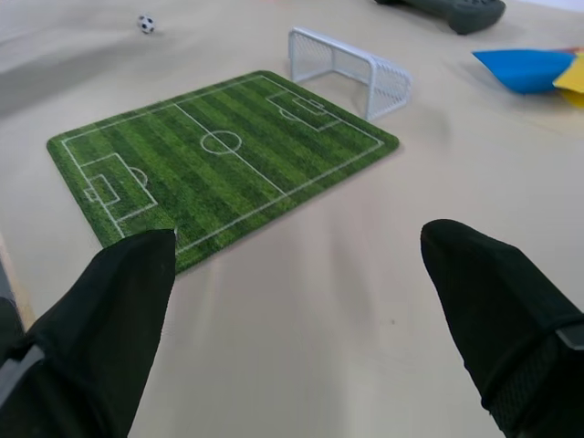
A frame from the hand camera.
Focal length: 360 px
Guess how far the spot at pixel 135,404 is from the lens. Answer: 0.073 m
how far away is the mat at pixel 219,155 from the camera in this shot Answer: 0.288 m
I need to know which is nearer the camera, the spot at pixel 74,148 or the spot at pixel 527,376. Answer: the spot at pixel 527,376
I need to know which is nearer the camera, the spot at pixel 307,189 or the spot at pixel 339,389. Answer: the spot at pixel 339,389
